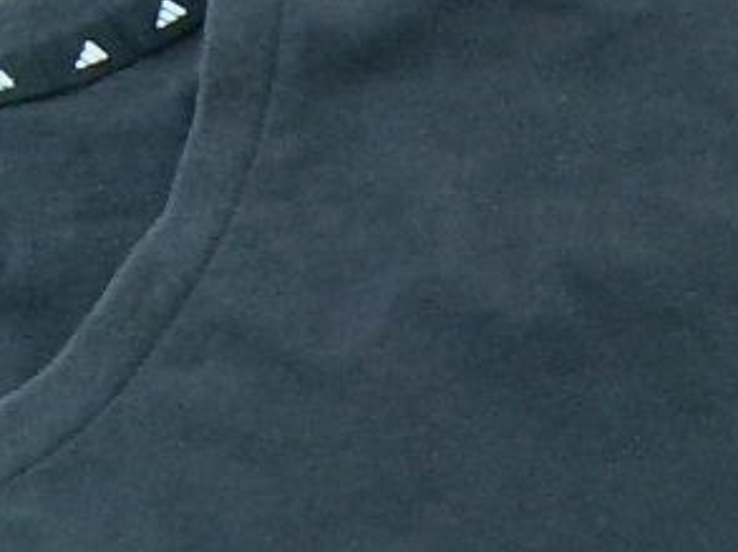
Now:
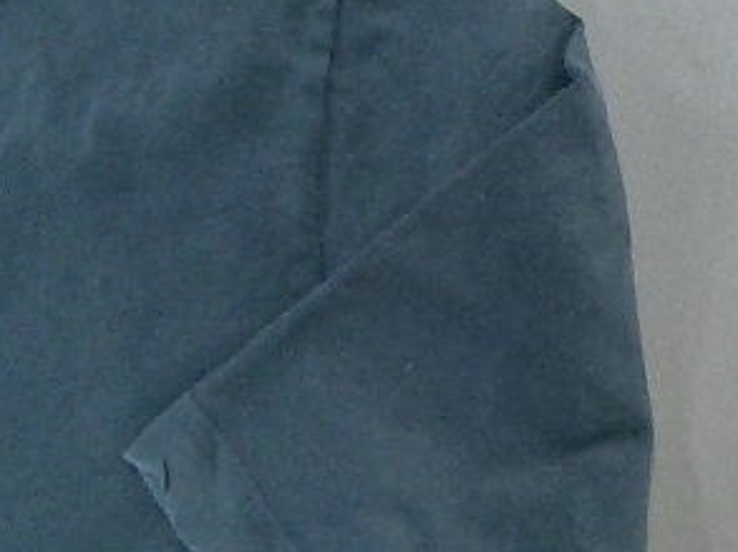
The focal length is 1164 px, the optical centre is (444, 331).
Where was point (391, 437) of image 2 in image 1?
out of view
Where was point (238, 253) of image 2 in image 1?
out of view
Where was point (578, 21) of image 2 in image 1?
out of view
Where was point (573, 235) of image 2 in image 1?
out of view
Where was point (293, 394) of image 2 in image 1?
out of view
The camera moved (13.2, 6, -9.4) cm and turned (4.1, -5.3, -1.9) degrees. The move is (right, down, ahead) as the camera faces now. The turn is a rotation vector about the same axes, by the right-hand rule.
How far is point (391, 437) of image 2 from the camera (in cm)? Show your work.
In image 1: out of view, so can't triangulate
Depth by eye ≈ 27.1 cm
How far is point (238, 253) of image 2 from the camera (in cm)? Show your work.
In image 1: out of view, so can't triangulate
Depth by eye ≈ 29.6 cm
